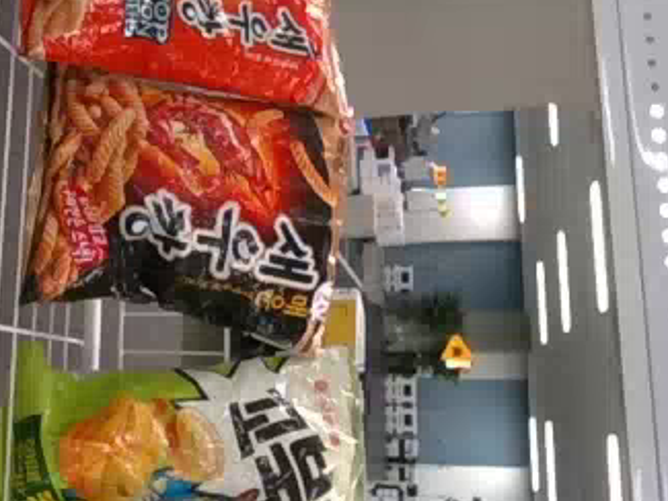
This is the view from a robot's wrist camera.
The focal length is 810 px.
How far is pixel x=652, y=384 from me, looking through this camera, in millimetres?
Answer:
Around 509mm.
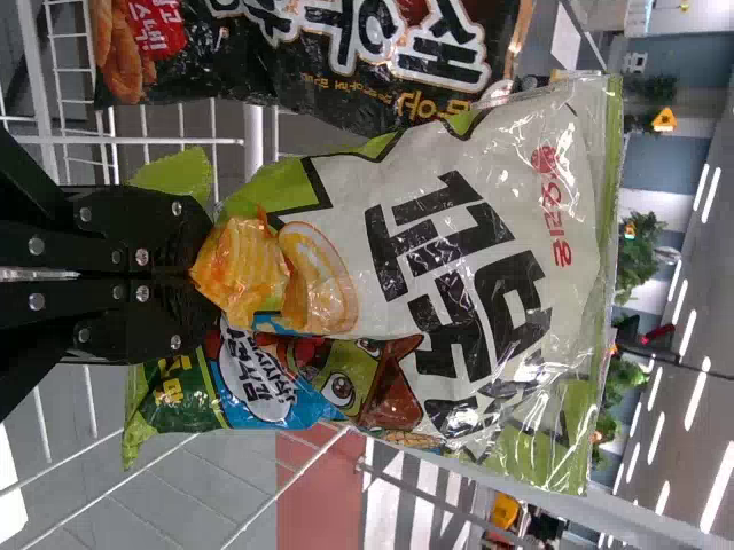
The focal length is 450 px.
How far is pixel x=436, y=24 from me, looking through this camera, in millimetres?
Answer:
Around 196mm.
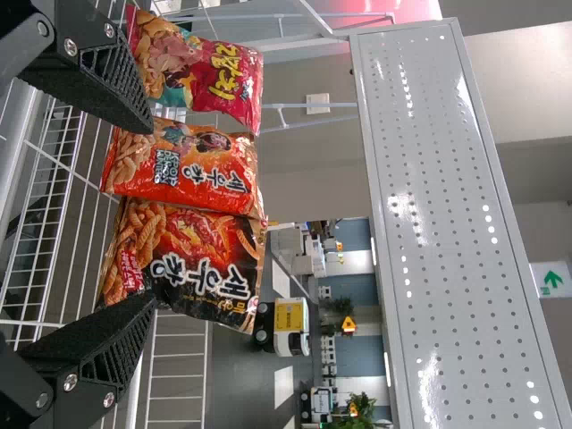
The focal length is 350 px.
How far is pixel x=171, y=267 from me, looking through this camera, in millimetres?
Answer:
Around 445mm.
